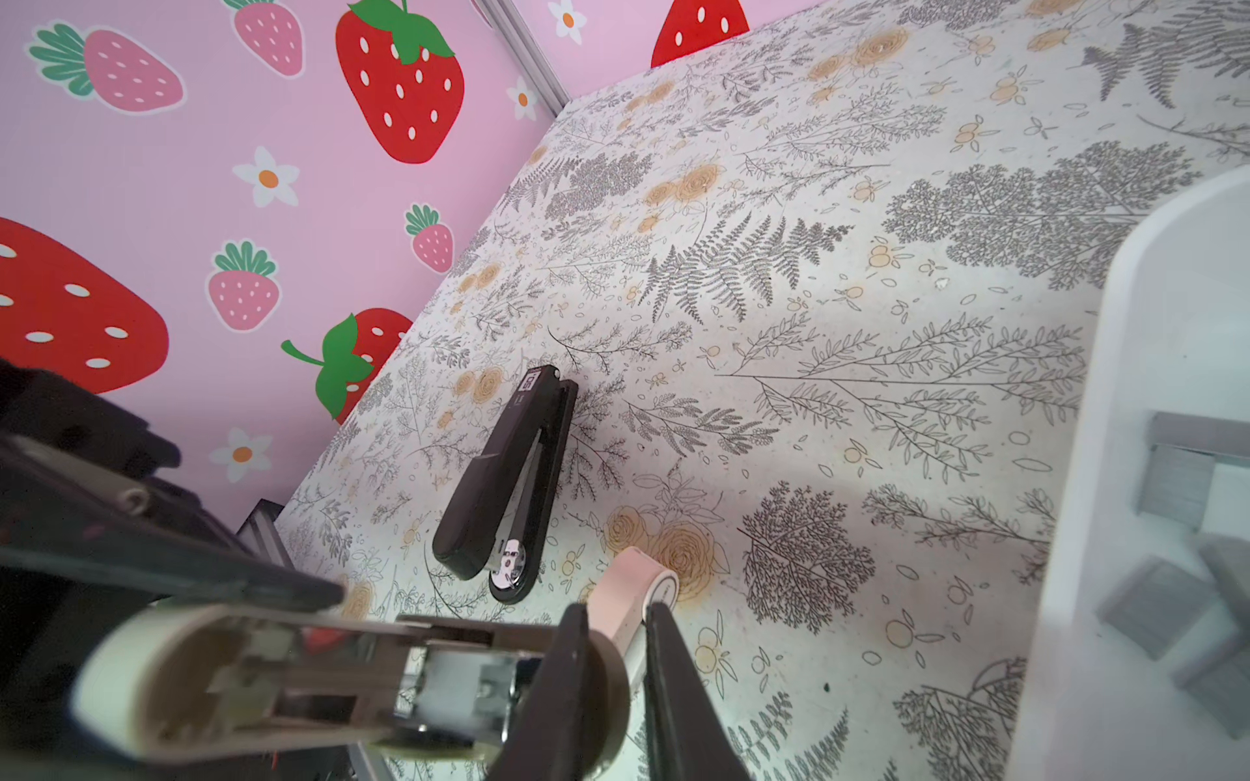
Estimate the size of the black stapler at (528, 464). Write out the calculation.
Physical span ≈ 14.8 cm
Edge pixels: (475, 576), (569, 380)
Span in pixels = √((569 - 475)² + (576 - 380)²) = 217 px
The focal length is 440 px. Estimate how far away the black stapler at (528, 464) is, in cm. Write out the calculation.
Depth = focal length · physical span / span in pixels = 440 · 14.8 / 217 = 30.0 cm
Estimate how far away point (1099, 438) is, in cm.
11.9
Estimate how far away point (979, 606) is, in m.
0.163
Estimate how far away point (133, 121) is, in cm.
44.0
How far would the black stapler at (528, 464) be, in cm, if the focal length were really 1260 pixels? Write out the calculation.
Depth = focal length · physical span / span in pixels = 1260 · 14.8 / 217 = 85.9 cm
